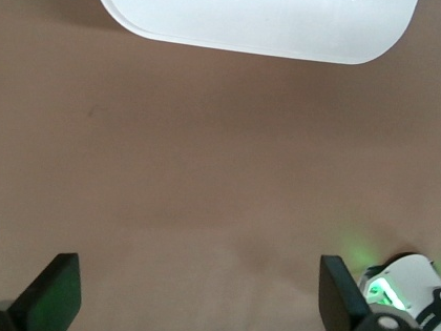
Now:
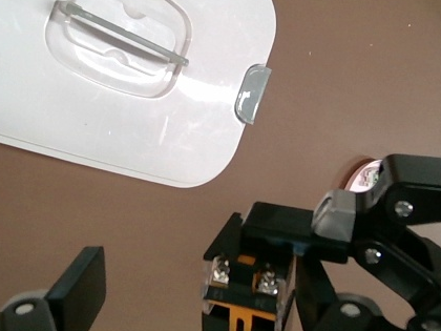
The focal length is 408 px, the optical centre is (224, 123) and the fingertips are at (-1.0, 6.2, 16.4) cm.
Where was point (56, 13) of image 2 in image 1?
out of view
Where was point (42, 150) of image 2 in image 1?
[233, 48]
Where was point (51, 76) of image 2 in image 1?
out of view
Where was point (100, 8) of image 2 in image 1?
out of view
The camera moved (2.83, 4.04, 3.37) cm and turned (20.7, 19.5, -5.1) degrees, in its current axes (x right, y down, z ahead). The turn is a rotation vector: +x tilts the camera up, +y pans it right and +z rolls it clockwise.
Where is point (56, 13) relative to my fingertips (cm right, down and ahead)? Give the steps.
Same point in image 1: out of view, so can't triangulate
Estimated depth ≈ 32.1 cm
Right of the camera ≈ -13.4 cm
Down from the camera ≈ -8.7 cm
Offset = (right, down, depth) - fingertips = (-13.4, -8.7, 32.1) - (-1.0, 6.2, 16.4) = (-12.4, -14.9, 15.7) cm
If I closed now, would that point be between the fingertips? no
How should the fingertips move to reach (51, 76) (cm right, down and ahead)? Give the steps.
Same point in image 1: out of view, so can't triangulate
Estimated depth ≈ 32.5 cm
Right of the camera = (x - centre x) × depth / focal length = (51 - 224) × 32.5 / 408 = -13.8 cm
Down from the camera = (y - centre y) × depth / focal length = (76 - 123) × 32.5 / 408 = -3.7 cm
Offset = (right, down, depth) - fingertips = (-13.8, -3.7, 32.5) - (-1.0, 6.2, 16.4) = (-12.8, -9.9, 16.1) cm
If I closed now, would that point be between the fingertips? no
